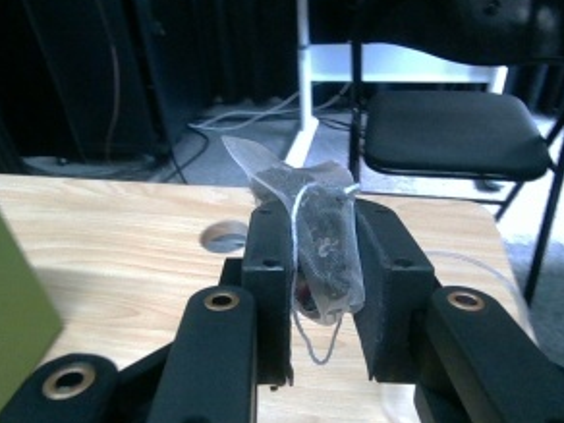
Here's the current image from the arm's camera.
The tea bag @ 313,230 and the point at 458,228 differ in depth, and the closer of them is the tea bag @ 313,230.
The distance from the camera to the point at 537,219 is 1.333 m.
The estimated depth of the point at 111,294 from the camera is 0.350 m.
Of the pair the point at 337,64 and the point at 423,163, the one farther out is the point at 337,64.
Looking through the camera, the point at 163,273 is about 0.368 m away.
